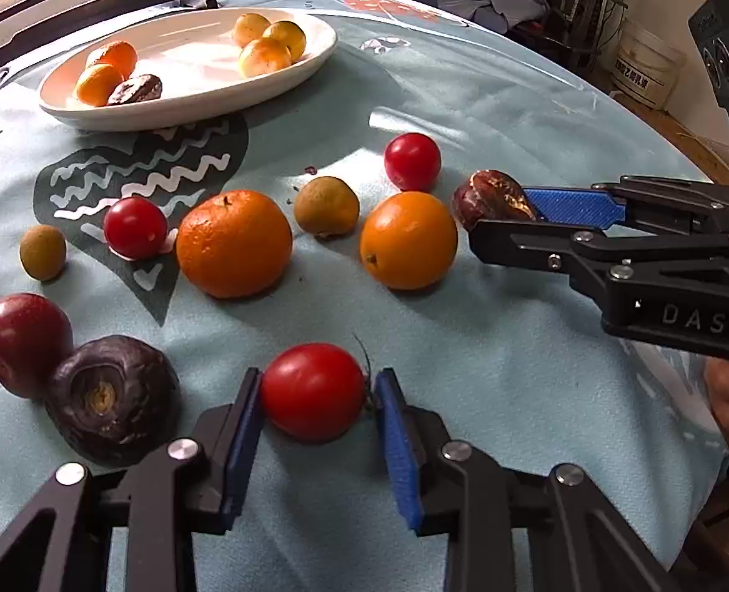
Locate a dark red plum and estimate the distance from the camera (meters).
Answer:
[25, 343], 0.091 meters

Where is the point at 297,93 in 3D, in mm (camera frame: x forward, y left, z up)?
(244, 45, 145)

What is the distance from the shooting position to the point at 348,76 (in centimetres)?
27.0

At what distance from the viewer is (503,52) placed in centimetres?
36.5

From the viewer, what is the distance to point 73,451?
0.099 metres

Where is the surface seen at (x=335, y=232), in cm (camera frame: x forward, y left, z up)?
(16.4, 1.2, 2.7)

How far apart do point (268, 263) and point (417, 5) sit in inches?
22.53

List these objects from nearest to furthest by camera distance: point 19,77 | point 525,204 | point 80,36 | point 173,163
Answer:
point 525,204 → point 173,163 → point 19,77 → point 80,36

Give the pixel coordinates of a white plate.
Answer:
[300, 59]

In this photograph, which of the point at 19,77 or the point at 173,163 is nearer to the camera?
the point at 173,163

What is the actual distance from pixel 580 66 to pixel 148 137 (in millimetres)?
1342

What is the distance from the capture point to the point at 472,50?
1.106 feet

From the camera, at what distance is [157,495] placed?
59 mm

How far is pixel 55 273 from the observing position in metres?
0.136

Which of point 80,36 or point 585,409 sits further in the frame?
point 80,36

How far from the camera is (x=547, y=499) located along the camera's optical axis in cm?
6.8

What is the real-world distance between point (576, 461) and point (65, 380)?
0.567 ft

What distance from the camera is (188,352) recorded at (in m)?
0.128

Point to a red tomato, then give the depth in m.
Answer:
(312, 391), 0.105 m

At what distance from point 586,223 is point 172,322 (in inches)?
7.32
